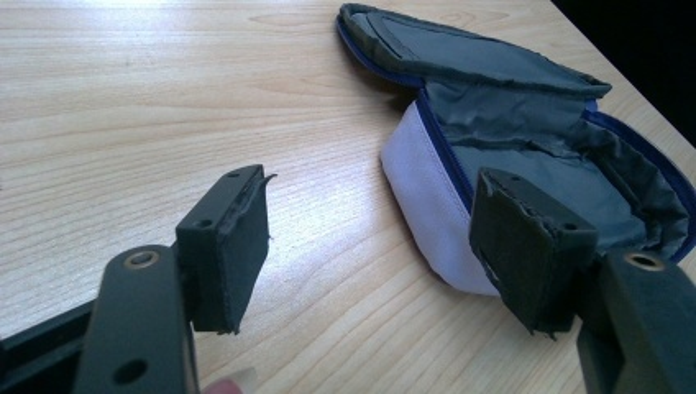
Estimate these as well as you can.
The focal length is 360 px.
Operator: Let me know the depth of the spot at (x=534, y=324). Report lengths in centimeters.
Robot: 7.9
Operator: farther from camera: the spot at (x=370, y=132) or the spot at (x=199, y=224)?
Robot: spot at (x=370, y=132)
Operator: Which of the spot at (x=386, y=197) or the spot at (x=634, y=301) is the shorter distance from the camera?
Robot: spot at (x=634, y=301)
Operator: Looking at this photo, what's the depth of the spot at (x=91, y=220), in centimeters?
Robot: 13.4
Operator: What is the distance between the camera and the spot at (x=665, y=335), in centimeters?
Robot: 5.3
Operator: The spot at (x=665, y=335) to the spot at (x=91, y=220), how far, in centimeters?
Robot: 16.6
